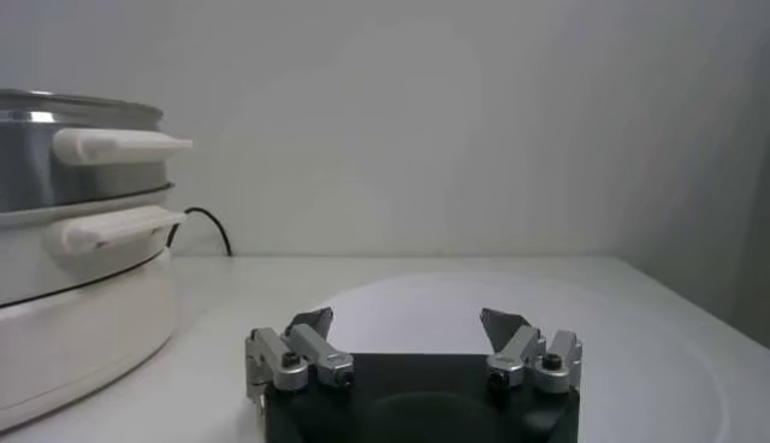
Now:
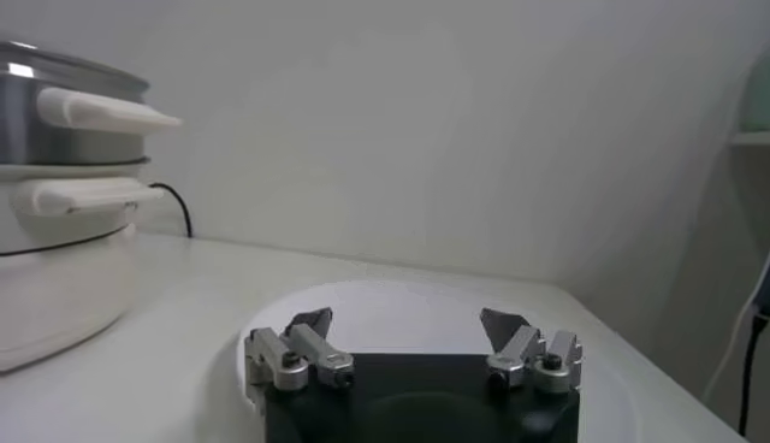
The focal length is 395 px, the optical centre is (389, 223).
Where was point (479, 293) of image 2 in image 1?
[525, 275]
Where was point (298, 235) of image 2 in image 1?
[333, 239]
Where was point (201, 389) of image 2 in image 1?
[247, 406]
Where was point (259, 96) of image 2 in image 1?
[275, 108]
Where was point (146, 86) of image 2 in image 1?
[159, 113]
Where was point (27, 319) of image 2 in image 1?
[77, 354]
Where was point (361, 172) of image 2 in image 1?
[386, 168]
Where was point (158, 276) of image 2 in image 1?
[201, 297]
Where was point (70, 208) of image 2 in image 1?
[98, 243]
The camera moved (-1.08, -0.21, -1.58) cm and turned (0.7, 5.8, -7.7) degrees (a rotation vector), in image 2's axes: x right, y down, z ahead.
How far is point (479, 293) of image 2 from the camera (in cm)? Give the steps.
Same point in image 1: (525, 275)
Lens distortion: small
With the camera's turn undone = (525, 275) rotated by (-0.7, -5.8, 7.7) degrees = (474, 293)
Disparity in x = 474 - 479 = -5 px, too small to triangulate
Depth ≈ 58.6 cm
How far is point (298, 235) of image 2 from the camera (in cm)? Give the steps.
Same point in image 1: (333, 239)
Lens distortion: small
With the camera's turn undone = (333, 239) rotated by (-0.7, -5.8, 7.7) degrees = (290, 234)
Disparity in x = 290 - 298 = -8 px, too small to triangulate
Depth ≈ 65.5 cm
